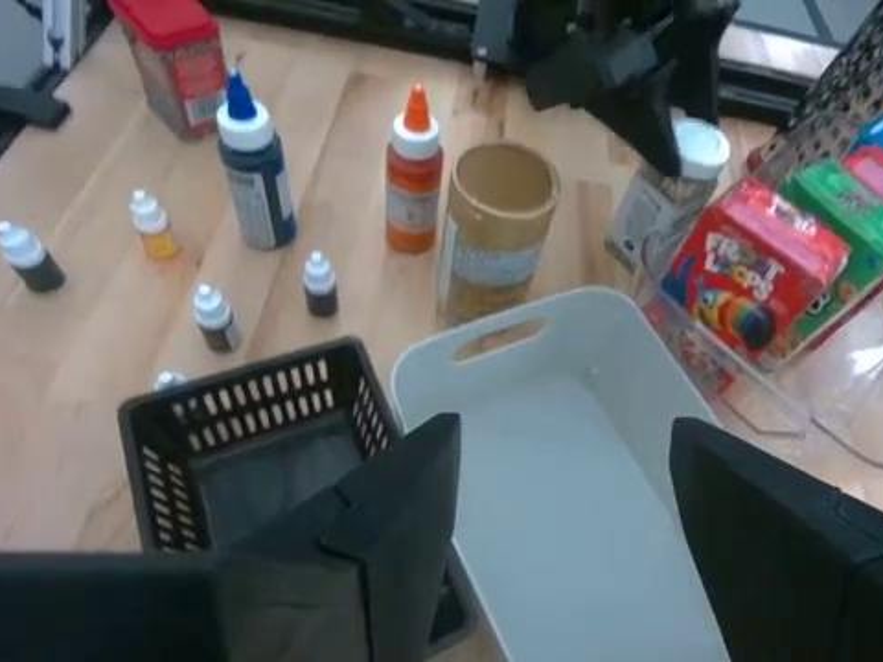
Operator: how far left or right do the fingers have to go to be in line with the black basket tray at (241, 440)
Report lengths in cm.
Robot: left 15.9 centimeters
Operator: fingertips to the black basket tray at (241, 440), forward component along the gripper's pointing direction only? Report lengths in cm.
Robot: 17.9 centimeters
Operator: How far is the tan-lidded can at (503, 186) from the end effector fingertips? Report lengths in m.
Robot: 0.237 meters
